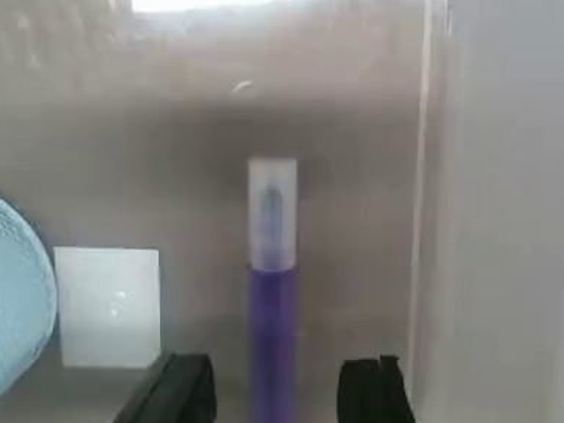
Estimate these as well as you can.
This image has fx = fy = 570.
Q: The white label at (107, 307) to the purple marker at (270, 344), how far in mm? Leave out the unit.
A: 59
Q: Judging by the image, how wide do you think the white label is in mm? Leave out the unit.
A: 35
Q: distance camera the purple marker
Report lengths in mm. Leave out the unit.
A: 202
